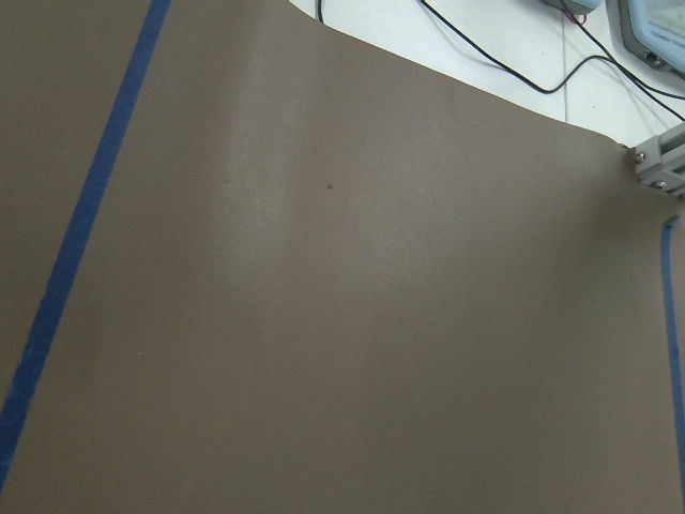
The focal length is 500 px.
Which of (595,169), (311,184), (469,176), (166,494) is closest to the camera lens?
(166,494)

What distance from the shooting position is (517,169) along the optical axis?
357mm

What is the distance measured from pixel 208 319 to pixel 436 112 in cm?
20.9

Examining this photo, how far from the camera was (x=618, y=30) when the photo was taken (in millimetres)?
648

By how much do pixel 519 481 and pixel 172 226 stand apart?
237mm

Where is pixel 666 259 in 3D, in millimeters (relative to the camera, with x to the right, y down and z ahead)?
(251, 0, 386)

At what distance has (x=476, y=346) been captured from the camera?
0.984ft

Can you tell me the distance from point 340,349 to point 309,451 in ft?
0.176

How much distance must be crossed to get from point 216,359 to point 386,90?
207mm

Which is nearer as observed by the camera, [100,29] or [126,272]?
[126,272]

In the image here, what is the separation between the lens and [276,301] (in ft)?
0.865

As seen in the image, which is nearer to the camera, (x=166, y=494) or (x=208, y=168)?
(x=166, y=494)

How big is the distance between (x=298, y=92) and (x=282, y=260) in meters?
0.110

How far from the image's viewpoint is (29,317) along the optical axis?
0.220 metres

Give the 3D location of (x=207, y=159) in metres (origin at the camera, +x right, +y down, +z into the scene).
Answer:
(-0.074, -0.055, 0.273)

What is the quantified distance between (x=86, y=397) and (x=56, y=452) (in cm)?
2.4

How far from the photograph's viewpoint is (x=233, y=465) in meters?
0.233

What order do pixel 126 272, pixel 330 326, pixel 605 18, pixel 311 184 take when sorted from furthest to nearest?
pixel 605 18, pixel 311 184, pixel 330 326, pixel 126 272

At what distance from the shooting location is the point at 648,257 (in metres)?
0.379

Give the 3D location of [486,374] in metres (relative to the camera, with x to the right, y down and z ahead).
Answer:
(0.085, 0.068, 0.296)

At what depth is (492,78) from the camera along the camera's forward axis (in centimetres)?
53.6

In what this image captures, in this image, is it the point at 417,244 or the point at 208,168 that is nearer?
the point at 208,168

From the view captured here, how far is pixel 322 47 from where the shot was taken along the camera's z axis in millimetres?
325
